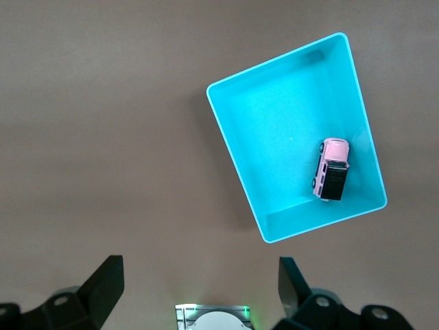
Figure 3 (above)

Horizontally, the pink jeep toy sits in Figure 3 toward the right.
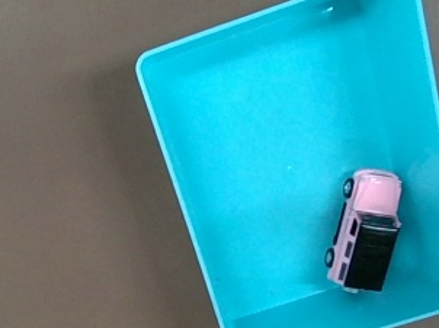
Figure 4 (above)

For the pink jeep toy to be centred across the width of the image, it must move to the left.
